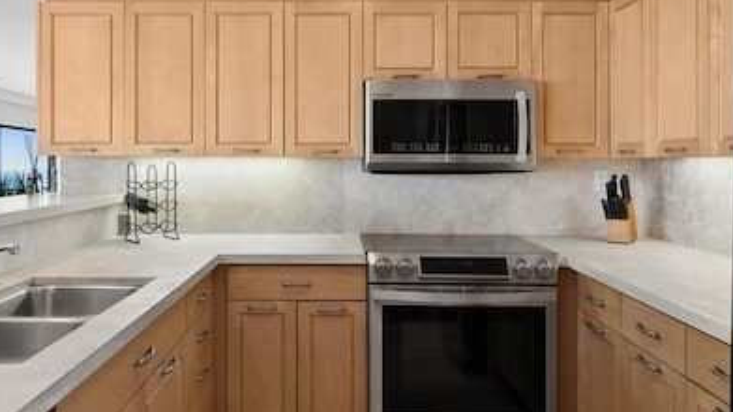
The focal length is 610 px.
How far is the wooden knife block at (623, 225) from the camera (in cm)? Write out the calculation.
Edges: (628, 201), (627, 243)
Physical size ~ 20.7 cm
Size in pixels = sqrt((628 - 627)**2 + (243 - 201)**2) = 42 px
Depth = focal length * physical size / size in pixels = 610 * 20.7 / 42 = 300.6 cm
